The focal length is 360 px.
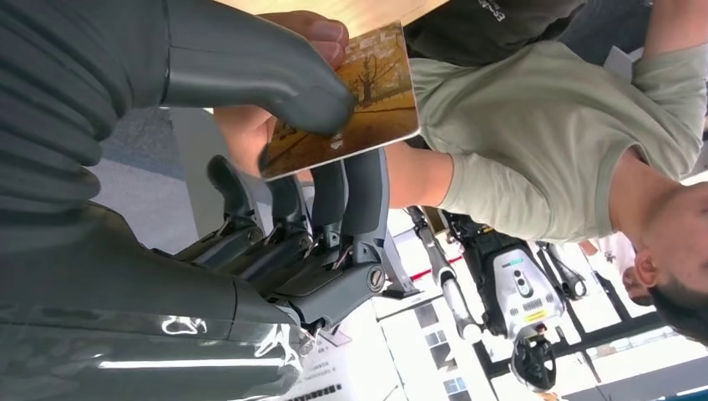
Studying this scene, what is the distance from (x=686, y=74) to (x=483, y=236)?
4.139 feet

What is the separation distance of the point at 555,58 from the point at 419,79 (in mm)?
264

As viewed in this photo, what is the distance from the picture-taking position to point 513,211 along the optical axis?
0.62m

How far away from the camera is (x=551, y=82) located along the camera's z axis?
66.9 centimetres

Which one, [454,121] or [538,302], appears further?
[538,302]

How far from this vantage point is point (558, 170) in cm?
64.7

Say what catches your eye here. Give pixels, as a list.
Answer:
- glossy orange tree-print card [381, 102]

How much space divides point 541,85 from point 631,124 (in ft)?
0.55

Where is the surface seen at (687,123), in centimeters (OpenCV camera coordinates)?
(59.3, -14.5, 63.1)

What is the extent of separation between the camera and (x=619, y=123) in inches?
25.17

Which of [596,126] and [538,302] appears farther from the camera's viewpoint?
[538,302]

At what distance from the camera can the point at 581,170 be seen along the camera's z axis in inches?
25.31

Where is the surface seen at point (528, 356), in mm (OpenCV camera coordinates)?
(809, 694, 1638)

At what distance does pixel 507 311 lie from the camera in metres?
1.69

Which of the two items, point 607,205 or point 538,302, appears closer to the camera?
point 607,205

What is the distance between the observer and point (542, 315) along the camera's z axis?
5.520 ft

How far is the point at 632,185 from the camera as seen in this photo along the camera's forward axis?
23.94 inches

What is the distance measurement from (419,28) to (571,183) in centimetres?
40.6
